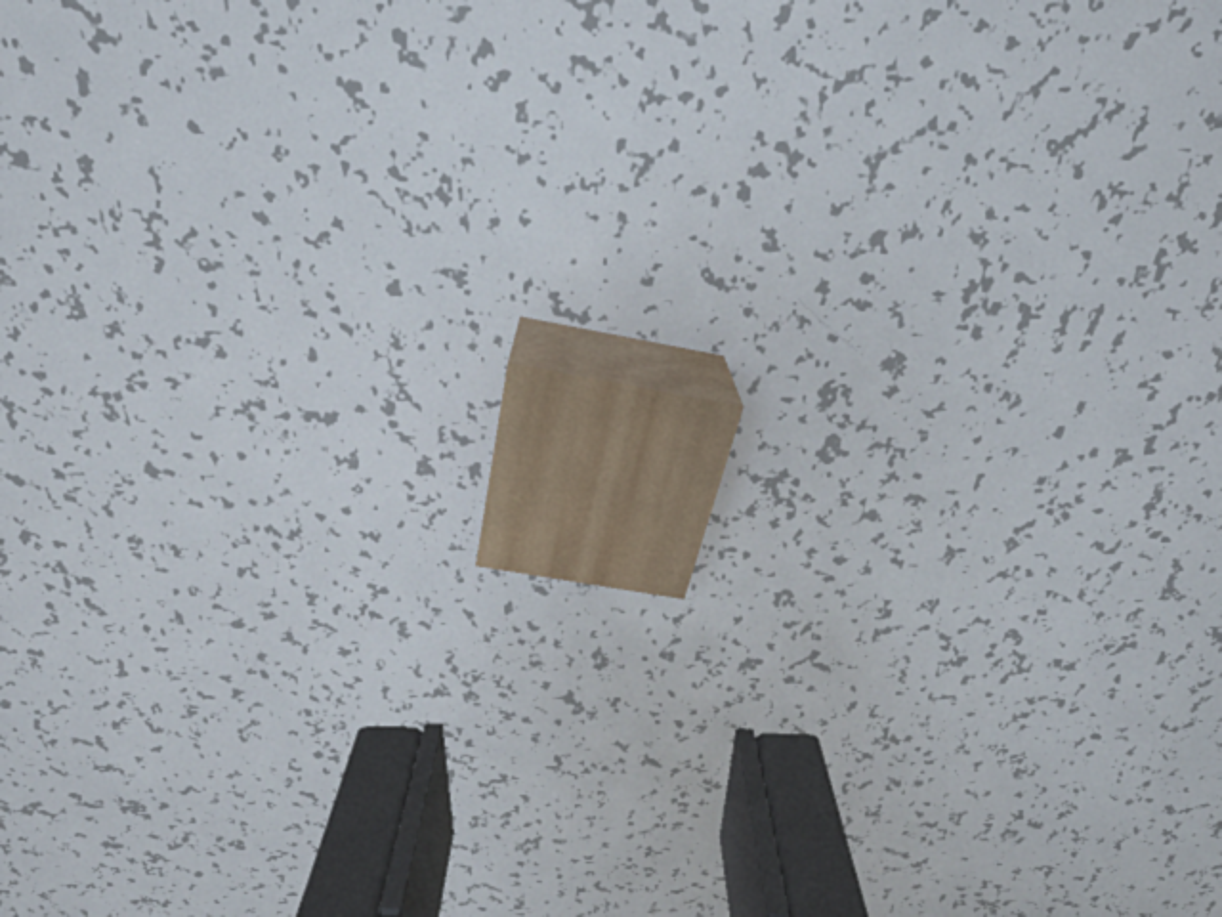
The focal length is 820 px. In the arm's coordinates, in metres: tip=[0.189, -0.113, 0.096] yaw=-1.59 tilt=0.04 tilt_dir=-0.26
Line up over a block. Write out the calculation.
Block: at (606, 459)
Spot straight below the gripper: (591, 516)
Offset right in the picture ≈ 0.003 m
Offset up in the picture ≈ 0.014 m
Picture right, in the arm's axes = (cos(yaw), sin(yaw)) = (cos(-1.59), sin(-1.59)) = (-0.019, -1.000)
Picture up, in the arm's axes = (-sin(yaw), cos(yaw)) = (1.000, -0.019)
Move = offset right · picture right + offset up · picture up = 0.003 · (-0.019, -1.000) + 0.014 · (1.000, -0.019) = (0.014, -0.003) m
Goal = tip + move = (0.189, -0.113) + (0.014, -0.003) = (0.203, -0.116) m
Distance to move = √(0.014² + (-0.003)²) = 0.014 m
Lined up before moving (within 0.02 m)? 0.014 < 0.02, so yes
